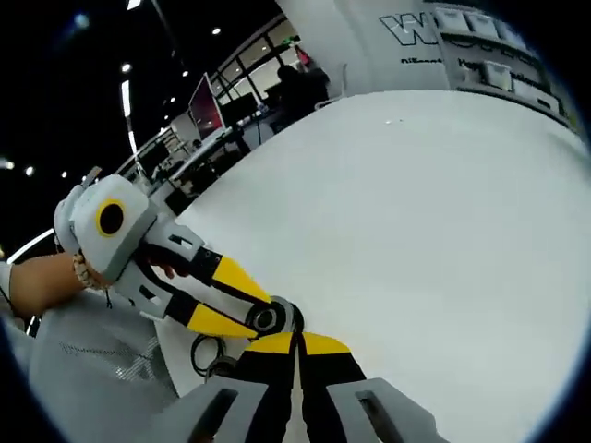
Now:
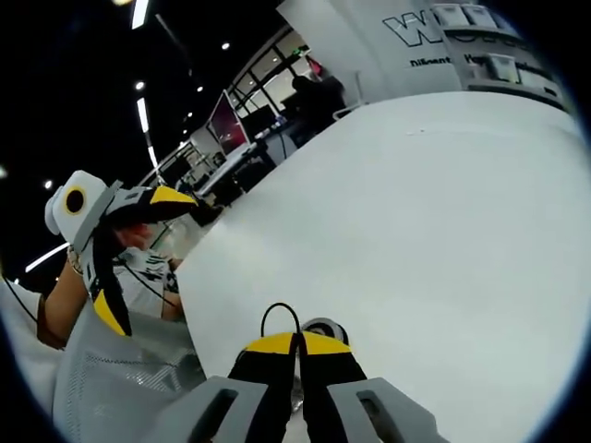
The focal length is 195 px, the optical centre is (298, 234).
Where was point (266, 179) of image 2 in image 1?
[239, 164]
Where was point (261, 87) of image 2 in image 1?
[247, 75]
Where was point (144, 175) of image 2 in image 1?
[123, 162]
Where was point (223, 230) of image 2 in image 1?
[194, 215]
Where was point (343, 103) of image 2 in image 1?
[327, 95]
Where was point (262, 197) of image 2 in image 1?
[235, 182]
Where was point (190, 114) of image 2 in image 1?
[173, 99]
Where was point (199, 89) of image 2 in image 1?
[185, 73]
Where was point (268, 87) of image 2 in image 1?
[253, 75]
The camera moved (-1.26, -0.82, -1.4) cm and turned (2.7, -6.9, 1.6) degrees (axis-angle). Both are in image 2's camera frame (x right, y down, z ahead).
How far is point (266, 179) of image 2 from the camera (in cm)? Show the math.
Match in image 1: (239, 164)
Lens distortion: too large to triangulate
Estimated depth ~ 62.1 cm
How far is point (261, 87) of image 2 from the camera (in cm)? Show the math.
Match in image 1: (247, 75)
Lens distortion: too large to triangulate
Estimated depth ~ 280.4 cm
